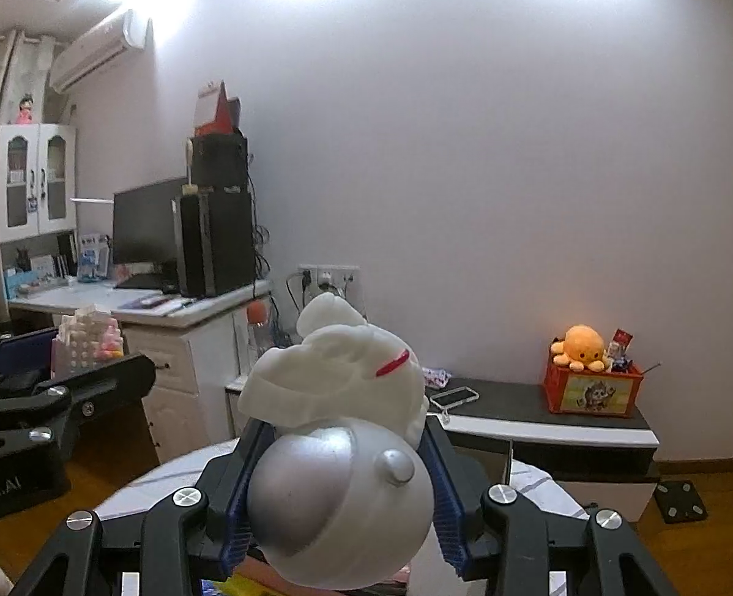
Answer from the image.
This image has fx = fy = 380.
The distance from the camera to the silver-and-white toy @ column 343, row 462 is 7.2 cm.
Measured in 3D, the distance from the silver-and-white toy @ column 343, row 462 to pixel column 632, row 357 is 150.7 cm.
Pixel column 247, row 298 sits 133.0 cm from the camera.
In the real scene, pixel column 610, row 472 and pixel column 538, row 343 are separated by 53.5 cm, point to point.
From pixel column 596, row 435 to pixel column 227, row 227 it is 138.7 cm.
